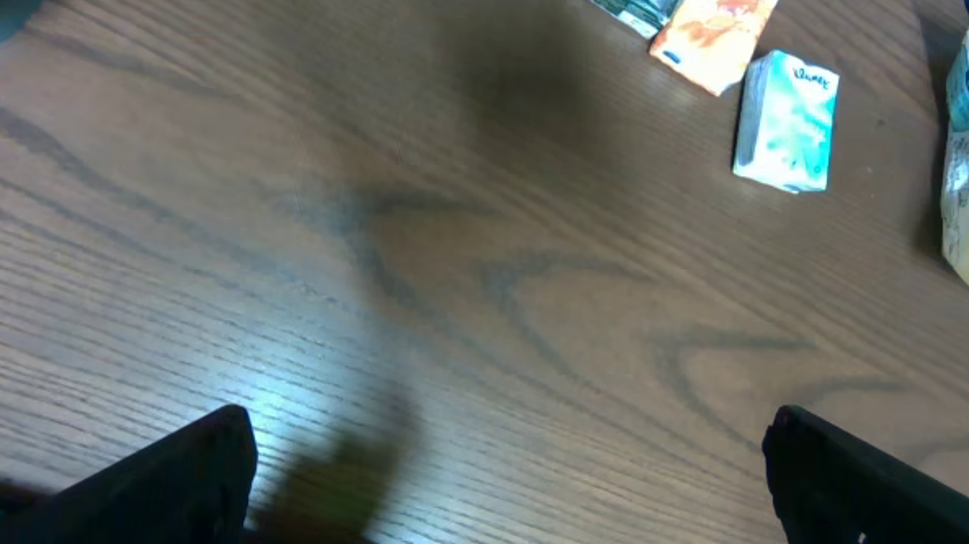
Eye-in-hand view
Q1. Up or down relative to the camera picture to get the arm pointing at the snack bag near [706, 40]?
a: down
b: up
A1. b

Q2. How far must the jaws travel forward to reach the level of the snack packet near [783, 151]?
a: 0.231 m
b: 0.353 m
c: 0.099 m
d: 0.151 m
A2. a

Q3. Is it a move to the right to line the TCP up with the snack bag near [706, 40]?
a: No
b: Yes
A3. b

Q4. What's the approach distance from the fingertips to the snack bag near [706, 40]?
a: 0.579 m
b: 0.253 m
c: 0.383 m
A4. b

Q5. The snack packet near [783, 151] sideways from the fingers: how far?
a: right by 0.162 m
b: left by 0.162 m
A5. a

